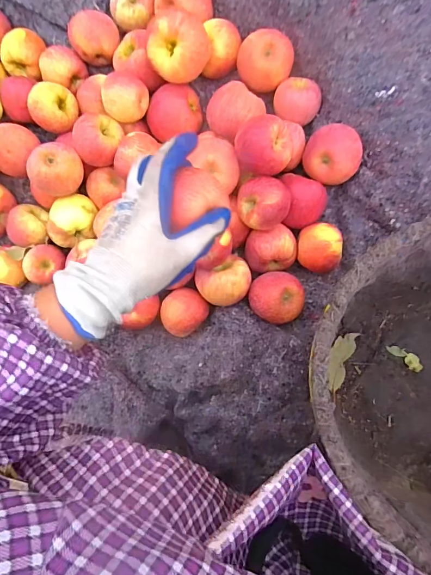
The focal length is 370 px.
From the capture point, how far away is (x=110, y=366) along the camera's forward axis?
0.55 metres

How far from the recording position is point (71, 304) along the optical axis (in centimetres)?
26.4

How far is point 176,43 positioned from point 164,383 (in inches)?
18.41

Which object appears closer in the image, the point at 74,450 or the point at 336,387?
the point at 74,450

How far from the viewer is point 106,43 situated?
55.6 cm

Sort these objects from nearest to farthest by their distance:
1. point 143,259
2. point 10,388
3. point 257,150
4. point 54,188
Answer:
point 10,388, point 143,259, point 257,150, point 54,188

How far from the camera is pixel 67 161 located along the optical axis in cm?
51.3

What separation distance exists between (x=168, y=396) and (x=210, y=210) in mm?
349

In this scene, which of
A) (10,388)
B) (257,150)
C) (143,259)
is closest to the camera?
(10,388)

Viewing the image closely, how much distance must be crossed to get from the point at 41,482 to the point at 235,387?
31.4cm

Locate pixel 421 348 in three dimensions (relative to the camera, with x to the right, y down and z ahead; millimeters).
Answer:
(292, 86, 524)

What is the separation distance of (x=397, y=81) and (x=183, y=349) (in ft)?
1.51

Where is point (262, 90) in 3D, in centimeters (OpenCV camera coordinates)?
(6.9, -28.8, 54.1)

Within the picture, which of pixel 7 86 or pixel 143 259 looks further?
pixel 7 86

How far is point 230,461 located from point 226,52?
1.929ft

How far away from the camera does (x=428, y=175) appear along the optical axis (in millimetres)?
476

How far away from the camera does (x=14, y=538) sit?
16.3 centimetres

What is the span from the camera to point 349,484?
0.35 meters

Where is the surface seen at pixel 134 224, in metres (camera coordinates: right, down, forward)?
(-0.062, -0.049, 0.283)

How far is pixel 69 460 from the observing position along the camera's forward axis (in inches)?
11.04

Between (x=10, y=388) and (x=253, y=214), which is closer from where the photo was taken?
(x=10, y=388)

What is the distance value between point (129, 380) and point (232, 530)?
0.31 meters

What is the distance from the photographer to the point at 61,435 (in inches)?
13.27
